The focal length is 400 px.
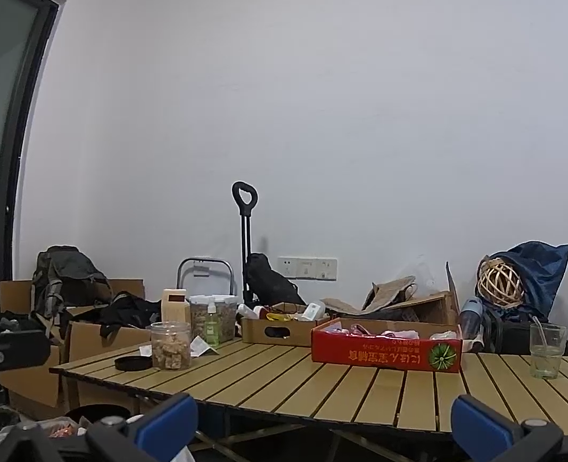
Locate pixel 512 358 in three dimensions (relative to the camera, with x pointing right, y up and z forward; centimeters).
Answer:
(55.6, -29.5, 81.4)

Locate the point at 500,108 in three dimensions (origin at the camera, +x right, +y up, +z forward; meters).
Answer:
(0.895, 0.563, 1.464)

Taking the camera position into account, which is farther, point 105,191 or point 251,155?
point 105,191

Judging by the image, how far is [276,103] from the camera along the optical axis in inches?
70.53

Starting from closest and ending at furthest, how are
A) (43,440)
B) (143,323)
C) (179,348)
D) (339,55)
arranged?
(43,440) < (179,348) < (143,323) < (339,55)

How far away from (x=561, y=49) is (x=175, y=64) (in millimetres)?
1944

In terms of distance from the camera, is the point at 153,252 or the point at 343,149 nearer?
the point at 343,149

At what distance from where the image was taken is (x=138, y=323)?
133.3cm

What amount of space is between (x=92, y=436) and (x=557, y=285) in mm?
1474

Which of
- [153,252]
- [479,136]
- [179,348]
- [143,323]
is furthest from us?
[153,252]

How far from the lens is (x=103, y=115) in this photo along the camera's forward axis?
7.002 ft

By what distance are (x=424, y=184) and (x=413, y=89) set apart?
438mm

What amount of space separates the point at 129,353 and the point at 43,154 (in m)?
1.61

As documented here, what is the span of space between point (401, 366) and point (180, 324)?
47.4 cm

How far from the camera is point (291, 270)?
1688 millimetres

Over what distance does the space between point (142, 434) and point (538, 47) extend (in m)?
2.02

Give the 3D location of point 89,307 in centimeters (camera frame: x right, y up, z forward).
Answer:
(-95.6, -32.8, 174.4)

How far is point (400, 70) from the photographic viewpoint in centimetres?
162.5

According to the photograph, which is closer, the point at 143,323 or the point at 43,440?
the point at 43,440

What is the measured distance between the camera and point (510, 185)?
1.42 meters

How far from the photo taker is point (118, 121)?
82.10 inches

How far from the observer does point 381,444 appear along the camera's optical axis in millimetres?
534

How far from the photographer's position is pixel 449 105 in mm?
1539
